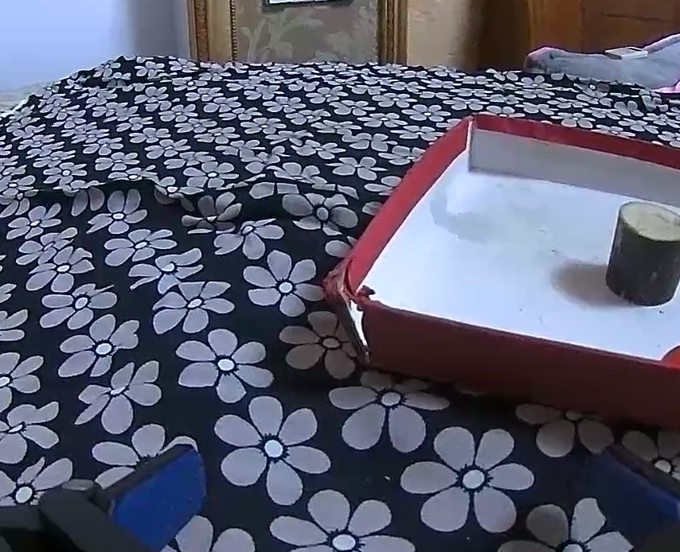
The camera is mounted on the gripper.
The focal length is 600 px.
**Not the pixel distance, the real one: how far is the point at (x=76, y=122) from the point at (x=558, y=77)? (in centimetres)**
About 48.2 centimetres, straight-line.

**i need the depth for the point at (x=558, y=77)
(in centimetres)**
Maybe 57.0 centimetres.

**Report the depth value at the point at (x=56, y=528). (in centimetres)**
It's roughly 7.5 centimetres from the lens.

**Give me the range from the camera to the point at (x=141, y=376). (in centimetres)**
The camera is 20.2 centimetres from the point at (x=141, y=376).

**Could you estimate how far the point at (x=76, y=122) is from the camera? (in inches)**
Its depth is about 20.0 inches.

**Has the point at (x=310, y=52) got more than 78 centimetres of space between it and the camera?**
Yes

